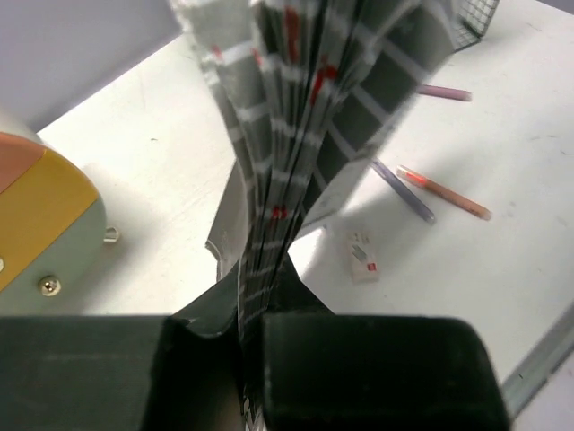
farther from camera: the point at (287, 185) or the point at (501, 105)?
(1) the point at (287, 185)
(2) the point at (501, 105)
(2) the point at (501, 105)
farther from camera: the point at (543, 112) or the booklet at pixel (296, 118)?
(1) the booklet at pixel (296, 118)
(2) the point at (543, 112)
(2) the point at (543, 112)
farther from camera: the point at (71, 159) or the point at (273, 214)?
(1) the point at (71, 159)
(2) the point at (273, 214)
(1) the point at (71, 159)
